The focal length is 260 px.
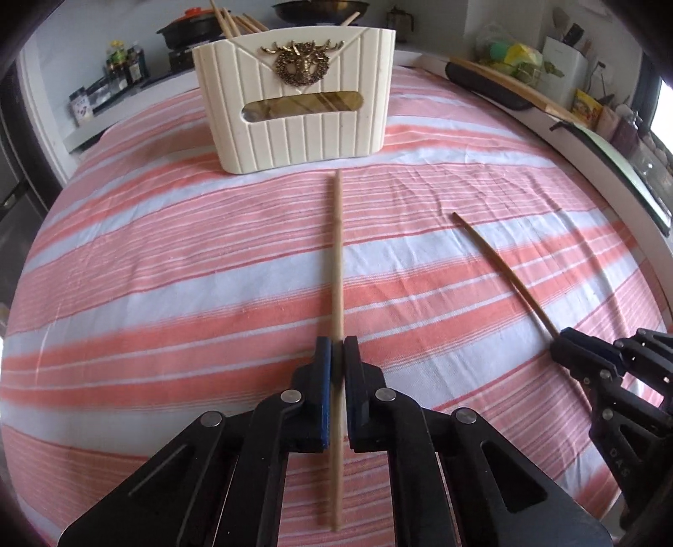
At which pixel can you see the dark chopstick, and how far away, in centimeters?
[504, 269], 15.6 centimeters

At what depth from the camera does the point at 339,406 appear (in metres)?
0.109

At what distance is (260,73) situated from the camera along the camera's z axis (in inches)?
5.46

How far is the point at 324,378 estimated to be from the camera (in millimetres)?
88

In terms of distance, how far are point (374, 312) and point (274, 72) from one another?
0.179 meters

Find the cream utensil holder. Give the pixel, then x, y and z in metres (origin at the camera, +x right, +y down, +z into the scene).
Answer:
[294, 122], at (-0.032, -0.125, 0.181)

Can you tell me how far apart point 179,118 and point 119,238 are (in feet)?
0.935

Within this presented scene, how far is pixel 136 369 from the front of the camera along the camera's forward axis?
11.4 cm

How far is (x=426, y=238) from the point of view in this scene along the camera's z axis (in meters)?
0.170

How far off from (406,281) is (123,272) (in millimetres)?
205

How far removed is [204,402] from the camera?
4.30 inches

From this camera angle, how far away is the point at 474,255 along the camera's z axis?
0.534ft

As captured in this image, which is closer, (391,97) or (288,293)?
(288,293)

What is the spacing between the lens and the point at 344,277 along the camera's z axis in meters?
0.151

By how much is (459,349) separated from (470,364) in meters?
0.011

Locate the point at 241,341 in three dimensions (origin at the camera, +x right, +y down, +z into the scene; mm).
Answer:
(-49, 33, 129)

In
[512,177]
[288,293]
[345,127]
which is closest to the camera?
[288,293]

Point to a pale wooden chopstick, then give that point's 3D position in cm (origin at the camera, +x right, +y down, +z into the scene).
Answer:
(336, 252), at (0.1, -1.6, 16.0)

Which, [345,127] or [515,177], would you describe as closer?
[345,127]

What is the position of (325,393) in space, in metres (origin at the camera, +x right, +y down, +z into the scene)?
(-0.003, 0.039, 0.081)
